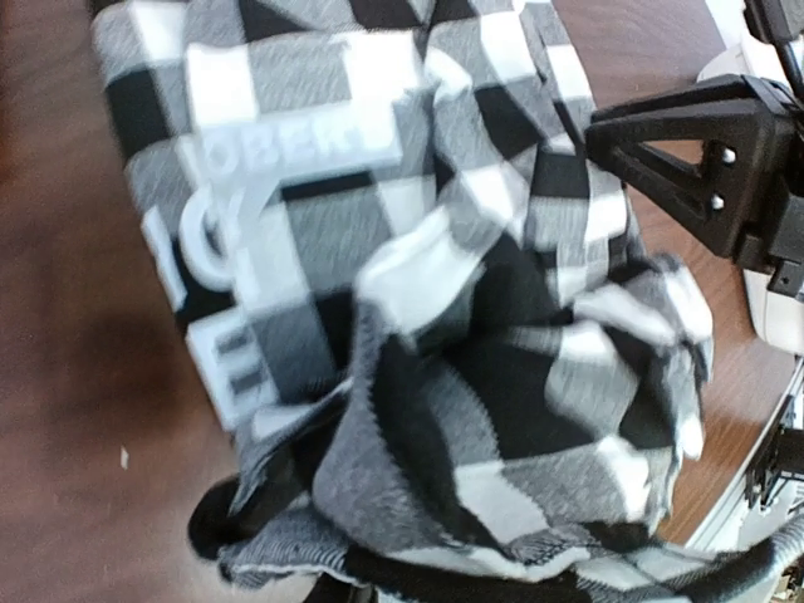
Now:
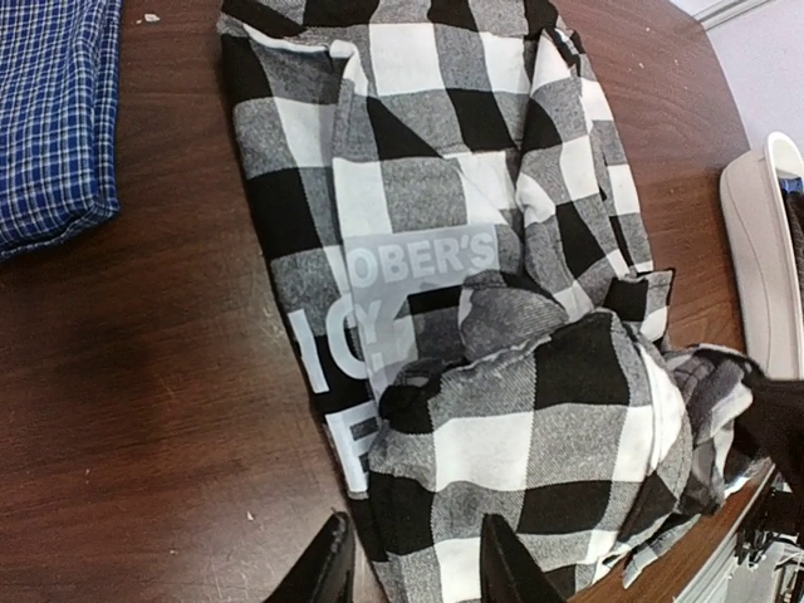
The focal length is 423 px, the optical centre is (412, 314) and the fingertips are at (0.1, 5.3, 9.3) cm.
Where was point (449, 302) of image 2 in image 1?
[335, 186]
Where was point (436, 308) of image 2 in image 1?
[318, 193]
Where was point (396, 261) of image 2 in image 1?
[264, 145]
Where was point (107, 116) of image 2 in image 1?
out of view
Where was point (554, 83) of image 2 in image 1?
out of view
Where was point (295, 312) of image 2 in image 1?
[150, 211]
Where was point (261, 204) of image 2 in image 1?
[117, 107]
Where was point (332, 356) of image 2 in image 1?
[189, 255]
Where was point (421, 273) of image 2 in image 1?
[297, 156]
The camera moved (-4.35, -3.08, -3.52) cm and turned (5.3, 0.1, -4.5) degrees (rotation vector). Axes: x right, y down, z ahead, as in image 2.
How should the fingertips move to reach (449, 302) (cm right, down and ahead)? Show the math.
In image 1: (335, 186)
Lens distortion: small
With the camera's turn undone = (335, 186) rotated by (-5.3, -0.1, 4.5) degrees = (345, 222)
Disparity in x = 345 - 449 = -104 px
Pixels from centre = 345 - 412 = -67 px
Depth = (focal length * move right - pixels from centre * move ahead) / disparity = (423 * (-4.35) - (-67) * (-3.52)) / (-104) = (-1840.05 - 235.84) / (-104) = -2075.89 / (-104) = 20.0 cm
Right of the camera = (x - centre x) * depth / focal length = (449 - 412) * 20.0 / 423 = 1.7 cm
Down from the camera = (y - centre y) * depth / focal length = (302 - 314) * 20.0 / 423 = -0.6 cm
From the fingertips = (right, down, depth) - fingertips = (1.7, -0.6, 20.0) - (0.1, 5.3, 9.3) = (1.6, -5.9, 10.7) cm
Between the fingers? no
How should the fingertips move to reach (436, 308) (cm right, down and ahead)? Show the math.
In image 1: (318, 193)
Lens distortion: small
With the camera's turn undone = (318, 193) rotated by (-5.3, -0.1, 4.5) degrees = (327, 227)
Disparity in x = 327 - 436 = -109 px
Pixels from centre = 327 - 412 = -85 px
Depth = (focal length * move right - pixels from centre * move ahead) / disparity = (423 * (-4.35) - (-85) * (-3.52)) / (-109) = (-1840.05 - 299.2) / (-109) = -2139.25 / (-109) = 19.6 cm
Right of the camera = (x - centre x) * depth / focal length = (436 - 412) * 19.6 / 423 = 1.1 cm
Down from the camera = (y - centre y) * depth / focal length = (308 - 314) * 19.6 / 423 = -0.3 cm
From the fingertips = (right, down, depth) - fingertips = (1.1, -0.3, 19.6) - (0.1, 5.3, 9.3) = (1.0, -5.6, 10.3) cm
Between the fingers? no
